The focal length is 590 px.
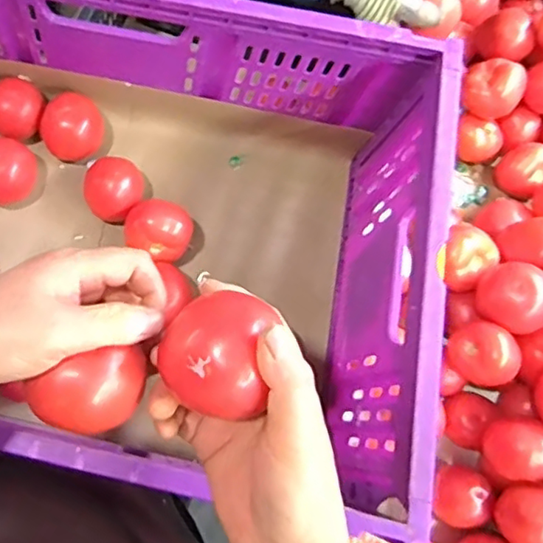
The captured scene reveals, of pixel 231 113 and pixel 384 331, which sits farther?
pixel 231 113

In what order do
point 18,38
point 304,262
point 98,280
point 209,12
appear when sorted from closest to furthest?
point 98,280, point 209,12, point 18,38, point 304,262

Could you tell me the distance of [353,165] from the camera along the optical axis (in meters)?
0.700

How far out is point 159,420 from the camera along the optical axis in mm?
313

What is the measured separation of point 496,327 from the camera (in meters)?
0.672

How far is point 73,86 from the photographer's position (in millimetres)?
630

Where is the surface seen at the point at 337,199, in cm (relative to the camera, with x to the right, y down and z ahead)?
(6.8, -8.4, 69.8)

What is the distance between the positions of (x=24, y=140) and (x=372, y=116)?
379mm

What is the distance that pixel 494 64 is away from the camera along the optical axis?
75.5 centimetres

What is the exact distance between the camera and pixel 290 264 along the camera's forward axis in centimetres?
67.1

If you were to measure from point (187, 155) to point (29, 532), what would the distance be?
478mm

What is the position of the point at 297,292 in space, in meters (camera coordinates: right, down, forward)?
(0.022, 0.021, 0.664)

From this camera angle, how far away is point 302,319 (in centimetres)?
65.7

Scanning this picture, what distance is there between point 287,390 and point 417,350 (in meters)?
0.191

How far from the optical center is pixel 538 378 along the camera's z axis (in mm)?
673

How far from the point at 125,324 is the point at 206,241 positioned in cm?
37.1

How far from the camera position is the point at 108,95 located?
0.650 m

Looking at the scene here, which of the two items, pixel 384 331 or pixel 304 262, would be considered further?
pixel 304 262

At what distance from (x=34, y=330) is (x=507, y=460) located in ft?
1.805

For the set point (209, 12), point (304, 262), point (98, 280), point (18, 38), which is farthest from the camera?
point (304, 262)

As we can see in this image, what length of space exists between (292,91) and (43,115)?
10.54 inches

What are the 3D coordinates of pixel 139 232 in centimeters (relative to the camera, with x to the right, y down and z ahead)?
(-13.8, -4.1, 59.0)

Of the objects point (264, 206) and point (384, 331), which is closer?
point (384, 331)
